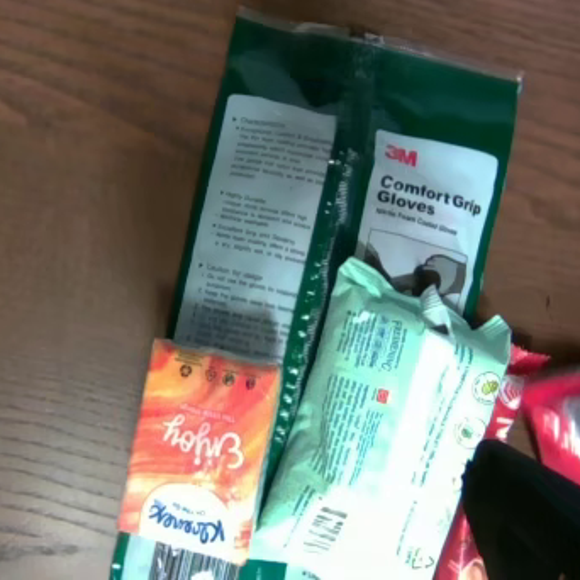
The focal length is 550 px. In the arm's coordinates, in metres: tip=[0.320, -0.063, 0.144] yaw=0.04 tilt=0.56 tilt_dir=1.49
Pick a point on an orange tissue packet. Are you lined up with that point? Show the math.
Orange tissue packet: pixel (202, 435)
Where the gripper would land: (187, 395)
Gap right in the image ~ 0.005 m
Gap up in the image ~ -0.014 m
Image right, in the arm's axes = (cos(yaw), sin(yaw)) = (cos(0.04), sin(0.04)) = (0.999, 0.040)
Image up, in the arm's axes = (-sin(yaw), cos(yaw)) = (-0.040, 0.999)
Move = gap right * image right + gap up * image up = 0.005 * (0.999, 0.040) + (-0.014) * (-0.040, 0.999) = (0.006, -0.014) m
Goal = tip + move = (0.320, -0.063) + (0.006, -0.014) = (0.326, -0.077) m
Distance to move = sqrt(0.006**2 + (-0.014)**2) = 0.015 m
Lined up (within 0.02 m)? 0.015 < 0.02, so yes
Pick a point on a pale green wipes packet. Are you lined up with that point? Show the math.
Pale green wipes packet: pixel (409, 368)
Where the gripper would land: (187, 395)
Gap right in the image ~ 0.085 m
Gap up in the image ~ 0.010 m
Image right, in the arm's axes = (cos(yaw), sin(yaw)) = (cos(0.04), sin(0.04)) = (0.999, 0.040)
Image up, in the arm's axes = (-sin(yaw), cos(yaw)) = (-0.040, 0.999)
Move = gap right * image right + gap up * image up = 0.085 * (0.999, 0.040) + 0.010 * (-0.040, 0.999) = (0.085, 0.013) m
Goal = tip + move = (0.320, -0.063) + (0.085, 0.013) = (0.405, -0.050) m
Distance to move = sqrt(0.085**2 + 0.013**2) = 0.086 m
Lined up (within 0.02 m)? 0.086 >= 0.02, so no
